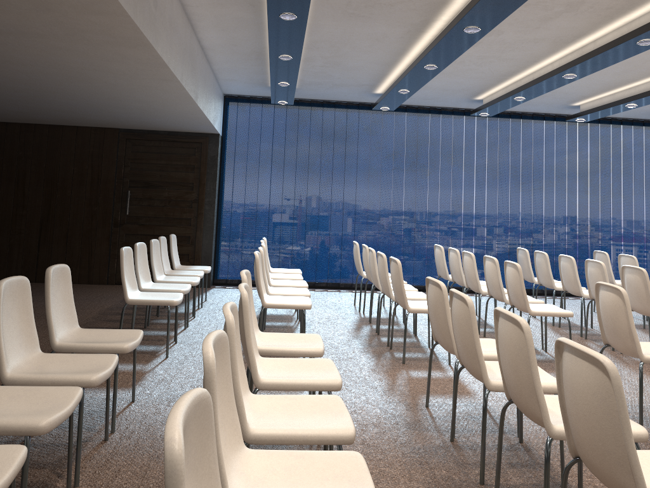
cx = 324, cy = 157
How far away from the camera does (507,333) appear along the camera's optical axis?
2439mm

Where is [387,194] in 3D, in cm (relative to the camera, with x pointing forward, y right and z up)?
(941, 106, -61)

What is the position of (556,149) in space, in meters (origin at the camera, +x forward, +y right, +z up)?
(9.72, 4.04, 0.15)

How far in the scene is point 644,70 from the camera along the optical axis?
676 centimetres

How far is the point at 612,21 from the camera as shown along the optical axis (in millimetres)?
5138

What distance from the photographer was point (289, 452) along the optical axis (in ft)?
6.29

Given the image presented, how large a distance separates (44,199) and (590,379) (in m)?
8.65

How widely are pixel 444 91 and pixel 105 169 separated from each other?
541cm

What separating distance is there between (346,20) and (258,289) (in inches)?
105

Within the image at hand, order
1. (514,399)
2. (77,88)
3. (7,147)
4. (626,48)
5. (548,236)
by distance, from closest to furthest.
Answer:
(514,399) → (626,48) → (77,88) → (7,147) → (548,236)

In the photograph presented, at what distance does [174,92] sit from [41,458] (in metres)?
3.73

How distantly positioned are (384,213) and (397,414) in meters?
5.80

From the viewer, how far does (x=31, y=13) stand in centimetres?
352

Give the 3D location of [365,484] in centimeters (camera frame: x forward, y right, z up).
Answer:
(174, 13, -102)

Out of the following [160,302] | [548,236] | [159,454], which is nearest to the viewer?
[159,454]

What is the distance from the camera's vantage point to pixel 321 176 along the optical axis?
9314mm

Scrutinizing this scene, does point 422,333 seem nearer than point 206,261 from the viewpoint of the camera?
Yes

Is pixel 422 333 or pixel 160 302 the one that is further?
pixel 422 333

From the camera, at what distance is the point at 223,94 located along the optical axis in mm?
9241

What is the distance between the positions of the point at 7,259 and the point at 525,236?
8373 millimetres

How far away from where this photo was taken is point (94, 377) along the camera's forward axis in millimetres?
2642

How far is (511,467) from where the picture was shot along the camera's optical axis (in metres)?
2.94

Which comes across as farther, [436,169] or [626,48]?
[436,169]
